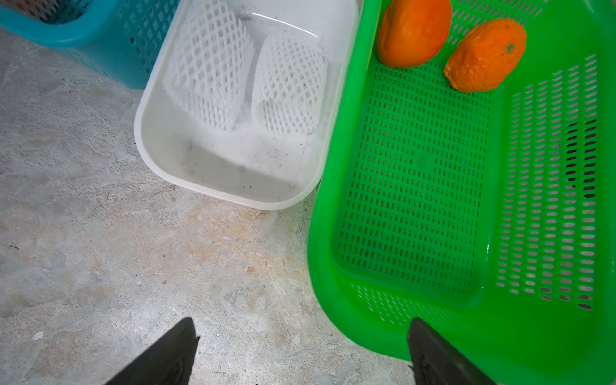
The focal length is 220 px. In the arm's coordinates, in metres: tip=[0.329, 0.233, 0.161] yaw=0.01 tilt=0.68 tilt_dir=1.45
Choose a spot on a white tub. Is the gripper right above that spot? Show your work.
White tub: pixel (146, 157)
Where the gripper would land: (284, 283)
Gap right in the picture ≈ -0.119 m
Gap up in the picture ≈ 0.101 m
Picture right, in the arm's axes = (cos(yaw), sin(yaw)) = (cos(0.01), sin(0.01)) = (1.000, 0.010)
Picture up, in the arm's axes = (-sin(yaw), cos(yaw)) = (-0.010, 1.000)
Move = gap right × picture right + gap up × picture up = -0.119 × (1.000, 0.010) + 0.101 × (-0.010, 1.000) = (-0.120, 0.100) m
New position = tip + move = (0.329, 0.233) + (-0.120, 0.100) = (0.209, 0.333) m
Length of the move = √((-0.120)² + 0.100²) = 0.156 m
Lined up (within 0.02 m)? 0.156 ≥ 0.02, so no
